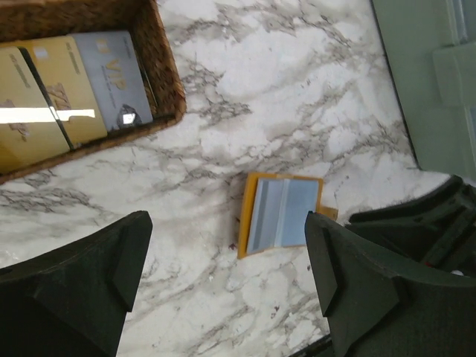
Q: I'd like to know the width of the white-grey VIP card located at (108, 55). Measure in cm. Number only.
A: 4.6
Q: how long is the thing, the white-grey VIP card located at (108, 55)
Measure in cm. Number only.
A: 8.5
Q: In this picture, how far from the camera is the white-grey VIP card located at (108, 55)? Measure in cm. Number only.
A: 26.3
